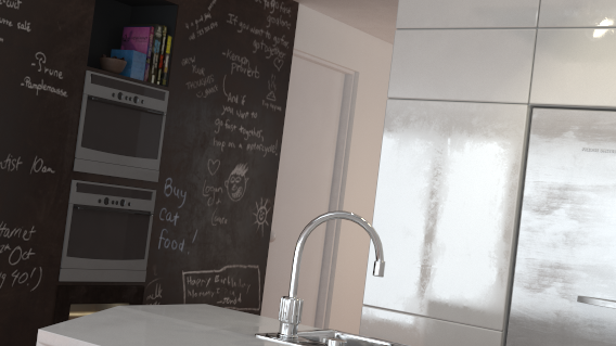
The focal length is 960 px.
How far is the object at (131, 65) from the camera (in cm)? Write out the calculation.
Edge pixels: (111, 56), (146, 56)
Actual span ≈ 17.2 cm
Span in the image = 146 − 111 = 35 px
Distance = focal length × actual span / span in the image = 960 × 17.2 / 35 = 471.8 cm
